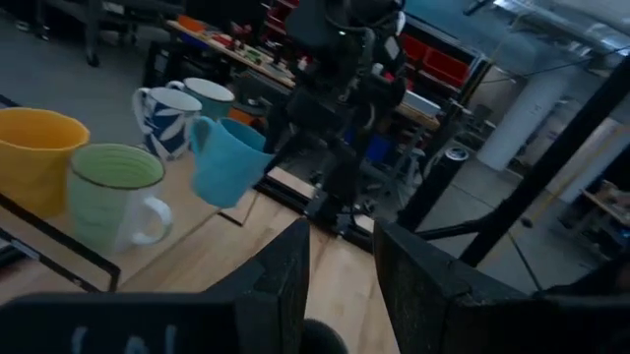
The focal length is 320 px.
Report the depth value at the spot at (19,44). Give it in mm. 2757 mm
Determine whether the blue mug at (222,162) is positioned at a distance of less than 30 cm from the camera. no
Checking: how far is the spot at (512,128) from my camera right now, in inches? 200.2 in
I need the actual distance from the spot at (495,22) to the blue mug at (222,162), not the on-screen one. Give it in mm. 5477 mm
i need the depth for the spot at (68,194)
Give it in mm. 307 mm
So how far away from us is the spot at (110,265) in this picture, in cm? 30.9 cm
